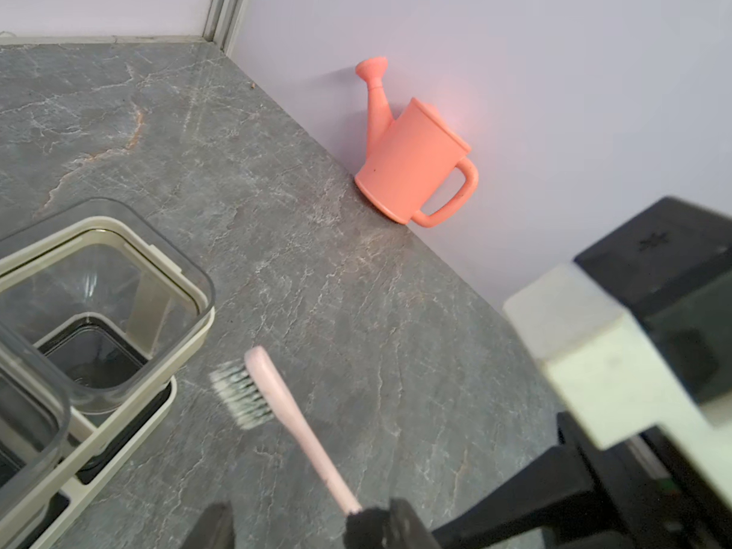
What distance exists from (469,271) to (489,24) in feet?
0.96

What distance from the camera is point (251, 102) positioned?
0.54 m

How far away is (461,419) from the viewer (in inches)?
15.64

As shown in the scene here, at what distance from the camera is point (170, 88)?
455 millimetres

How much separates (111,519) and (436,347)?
0.33 metres

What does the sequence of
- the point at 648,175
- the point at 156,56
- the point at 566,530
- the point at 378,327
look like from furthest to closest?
the point at 648,175 → the point at 156,56 → the point at 378,327 → the point at 566,530

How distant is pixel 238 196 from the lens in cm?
40.8

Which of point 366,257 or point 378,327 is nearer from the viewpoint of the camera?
point 378,327

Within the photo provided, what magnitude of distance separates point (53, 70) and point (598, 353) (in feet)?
1.61

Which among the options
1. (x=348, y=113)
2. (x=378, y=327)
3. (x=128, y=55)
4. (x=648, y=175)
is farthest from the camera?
(x=348, y=113)

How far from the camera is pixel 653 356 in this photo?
7.9 cm

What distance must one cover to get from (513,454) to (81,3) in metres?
0.65

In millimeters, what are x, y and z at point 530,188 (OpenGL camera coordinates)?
(202, 101, -565)

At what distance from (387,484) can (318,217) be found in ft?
0.90

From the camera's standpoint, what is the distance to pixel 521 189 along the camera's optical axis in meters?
0.57

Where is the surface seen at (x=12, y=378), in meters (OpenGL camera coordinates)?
(-0.128, -0.035, -0.126)

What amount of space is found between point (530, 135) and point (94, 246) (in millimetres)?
508

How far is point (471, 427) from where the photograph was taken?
1.311 ft

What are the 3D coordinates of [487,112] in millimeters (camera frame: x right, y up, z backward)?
(145, 187, -549)

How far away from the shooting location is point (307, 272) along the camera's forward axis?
1.307 feet

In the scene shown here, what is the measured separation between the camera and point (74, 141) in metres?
0.33

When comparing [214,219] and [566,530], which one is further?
[214,219]
